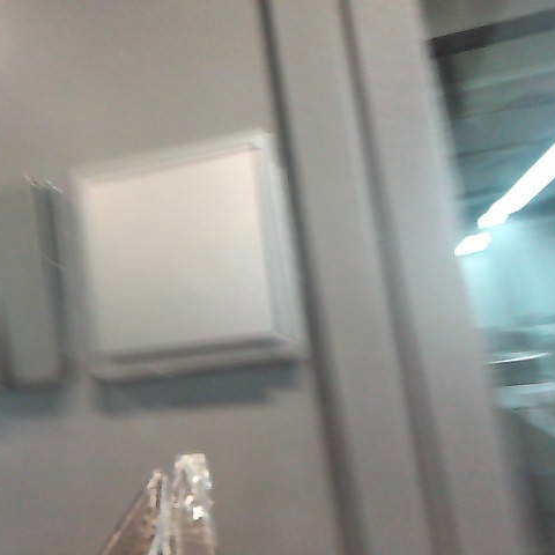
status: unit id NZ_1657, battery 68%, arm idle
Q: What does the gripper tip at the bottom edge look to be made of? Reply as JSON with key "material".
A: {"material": "clear plastic"}
Q: What's the distance from my viewpoint to the larger blank square plate @ (180,254) in cm?
A: 21.4cm.
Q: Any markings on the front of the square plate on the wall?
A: No, it's blank
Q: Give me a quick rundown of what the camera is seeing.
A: A blurry, tilted view of a grey wall with a pale square plate and a narrower grey fitting to its left. On the right, past a vertical frame, there's a glassy area with bright streaks of light. A shiny gripper tip pokes in at the bottom.
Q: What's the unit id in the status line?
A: NZ_1657
